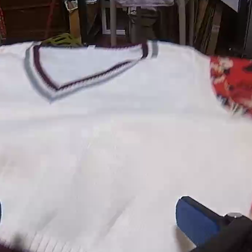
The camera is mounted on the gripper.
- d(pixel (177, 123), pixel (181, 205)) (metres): 0.17
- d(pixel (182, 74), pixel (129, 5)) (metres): 0.85
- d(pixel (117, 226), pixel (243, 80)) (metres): 0.30
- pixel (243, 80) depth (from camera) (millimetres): 382
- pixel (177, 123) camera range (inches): 11
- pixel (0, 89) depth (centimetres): 34
